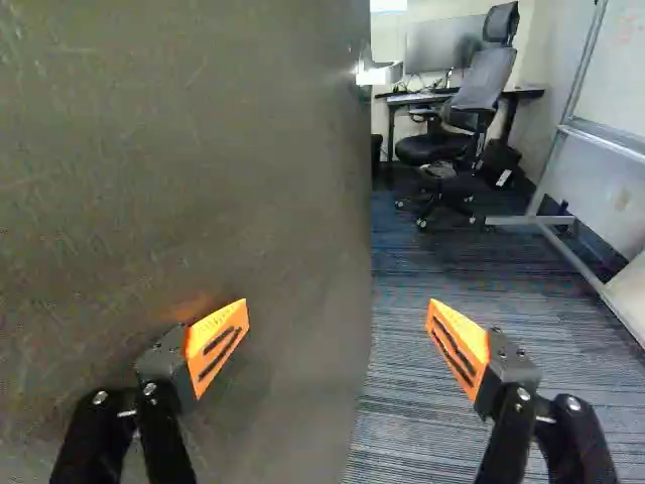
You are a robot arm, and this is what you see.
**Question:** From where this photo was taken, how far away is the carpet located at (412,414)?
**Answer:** 2.8 ft, roughly.

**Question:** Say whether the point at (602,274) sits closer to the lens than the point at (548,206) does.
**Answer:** yep

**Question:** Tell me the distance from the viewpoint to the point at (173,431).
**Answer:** Approximately 0.3 ft.

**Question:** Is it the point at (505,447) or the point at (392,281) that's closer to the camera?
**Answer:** Going with the point at (505,447).

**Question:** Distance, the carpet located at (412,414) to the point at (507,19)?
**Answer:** I'd say 6.8 ft.

